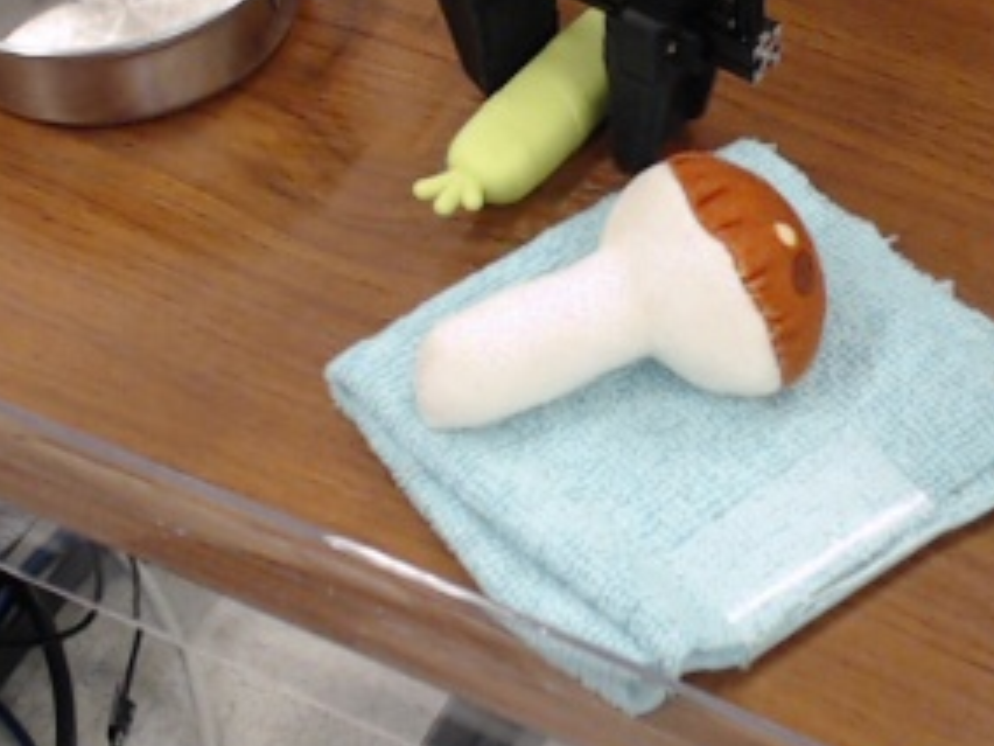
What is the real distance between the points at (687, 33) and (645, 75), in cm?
1.3
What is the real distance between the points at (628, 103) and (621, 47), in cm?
1.7
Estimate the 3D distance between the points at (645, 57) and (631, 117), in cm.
2.2
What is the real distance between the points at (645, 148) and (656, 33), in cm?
3.8
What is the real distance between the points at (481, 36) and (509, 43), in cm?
1.2
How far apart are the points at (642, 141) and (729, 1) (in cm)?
4.7
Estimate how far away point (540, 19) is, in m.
0.51
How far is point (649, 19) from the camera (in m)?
0.44
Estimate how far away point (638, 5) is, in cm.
44.6
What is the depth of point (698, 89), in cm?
48.3
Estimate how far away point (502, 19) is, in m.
0.49
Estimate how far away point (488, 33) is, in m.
0.49
